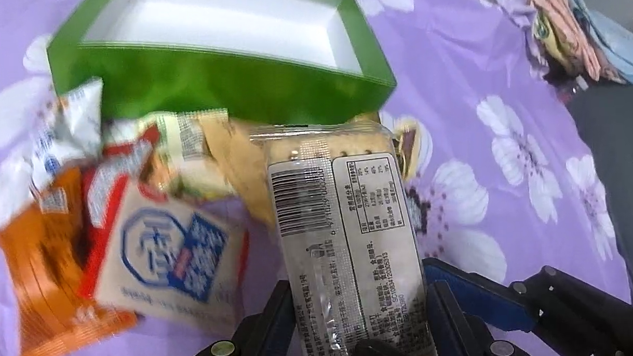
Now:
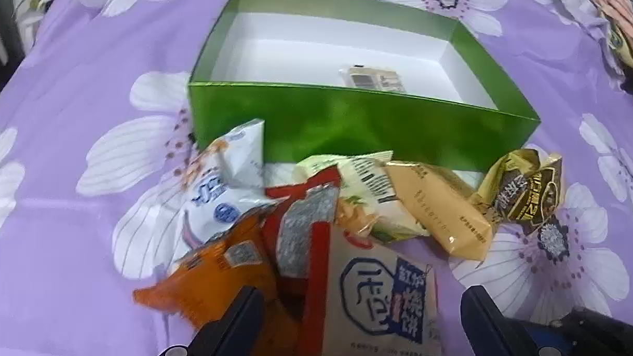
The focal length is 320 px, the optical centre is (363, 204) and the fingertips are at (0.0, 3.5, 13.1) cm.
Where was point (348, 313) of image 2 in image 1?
[126, 262]
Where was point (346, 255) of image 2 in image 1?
[135, 207]
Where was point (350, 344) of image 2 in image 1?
[123, 292]
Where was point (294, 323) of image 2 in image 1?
[78, 267]
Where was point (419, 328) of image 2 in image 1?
[207, 288]
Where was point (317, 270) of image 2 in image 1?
[108, 220]
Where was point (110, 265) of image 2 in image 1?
out of view
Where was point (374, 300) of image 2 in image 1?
[157, 253]
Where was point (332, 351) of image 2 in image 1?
[107, 297]
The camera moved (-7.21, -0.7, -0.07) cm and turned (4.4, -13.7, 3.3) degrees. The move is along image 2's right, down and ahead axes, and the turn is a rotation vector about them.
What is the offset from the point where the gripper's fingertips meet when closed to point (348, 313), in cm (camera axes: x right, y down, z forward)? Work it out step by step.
Match in image 1: (126, 262)
Lens distortion: too large to triangulate
Depth by eye ≈ 14.0 cm
Right of the camera ≈ -0.7 cm
Down from the camera ≈ 5.0 cm
Offset = (right, down, depth) - fingertips = (-0.7, 5.0, 14.0) - (0.0, 3.5, 13.1) = (-0.7, 1.5, 0.9) cm
Would the fingertips close on that exact spot? maybe
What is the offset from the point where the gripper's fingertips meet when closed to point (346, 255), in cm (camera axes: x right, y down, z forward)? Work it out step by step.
Match in image 1: (135, 207)
Lens distortion: too large to triangulate
Depth by eye ≈ 15.7 cm
Right of the camera = (x - centre x) × depth / focal length = (346 - 363) × 15.7 / 320 = -0.8 cm
Down from the camera = (y - centre y) × depth / focal length = (255 - 204) × 15.7 / 320 = 2.5 cm
Offset = (right, down, depth) - fingertips = (-0.8, 2.5, 15.7) - (0.0, 3.5, 13.1) = (-0.8, -1.0, 2.6) cm
Would the fingertips close on that exact spot? no
